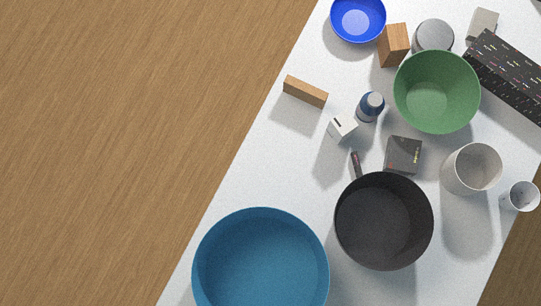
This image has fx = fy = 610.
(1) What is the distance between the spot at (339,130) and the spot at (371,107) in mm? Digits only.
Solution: 81
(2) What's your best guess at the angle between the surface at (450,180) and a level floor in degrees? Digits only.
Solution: 90
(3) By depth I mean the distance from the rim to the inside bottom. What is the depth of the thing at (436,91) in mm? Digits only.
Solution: 81
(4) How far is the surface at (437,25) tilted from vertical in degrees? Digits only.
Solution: 90
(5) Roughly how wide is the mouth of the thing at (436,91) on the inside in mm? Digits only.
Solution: 173
